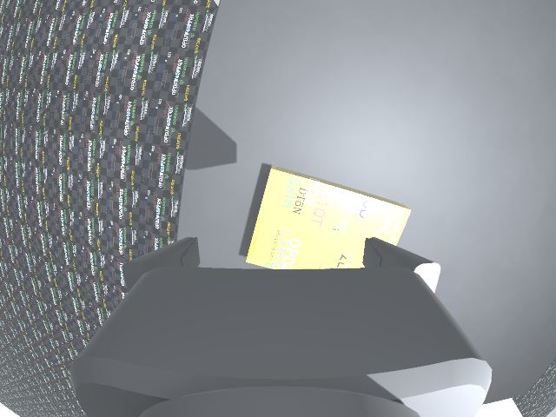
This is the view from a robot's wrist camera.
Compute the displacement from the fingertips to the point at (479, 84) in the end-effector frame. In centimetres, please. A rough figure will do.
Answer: 27 cm right, 15 cm up and 19 cm forward
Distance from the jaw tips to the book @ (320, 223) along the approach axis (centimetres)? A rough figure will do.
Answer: 18 cm
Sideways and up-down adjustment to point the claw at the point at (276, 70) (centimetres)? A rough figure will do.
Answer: 1 cm left and 13 cm up
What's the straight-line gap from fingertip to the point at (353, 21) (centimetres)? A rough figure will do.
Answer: 29 cm
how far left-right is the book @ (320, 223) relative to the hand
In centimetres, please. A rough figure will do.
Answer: 5 cm right
